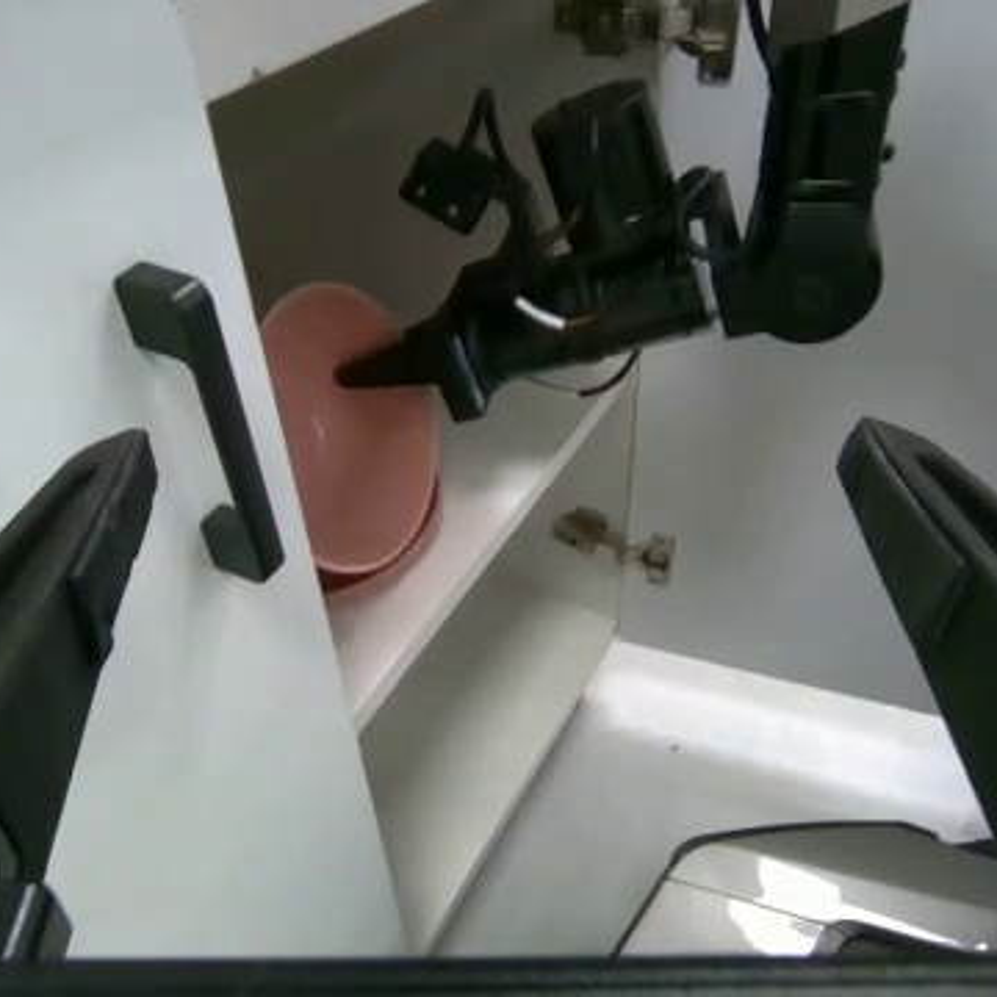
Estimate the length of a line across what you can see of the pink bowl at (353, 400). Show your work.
True size ≈ 15.0 cm
Endpoints: (327, 287), (392, 562)
Size in the image = sqrt((392 - 327)^2 + (562 - 287)^2) = 283 px
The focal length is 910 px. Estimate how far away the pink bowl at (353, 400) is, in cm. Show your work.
Distance = focal length * true size / size in the image = 910 * 15.0 / 283 = 48.2 cm
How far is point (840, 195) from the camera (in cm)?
35.9
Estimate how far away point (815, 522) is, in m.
0.66
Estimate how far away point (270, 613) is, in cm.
32.2
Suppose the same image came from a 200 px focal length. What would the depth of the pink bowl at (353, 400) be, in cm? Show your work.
Distance = focal length * true size / size in the image = 200 * 15.0 / 283 = 10.6 cm
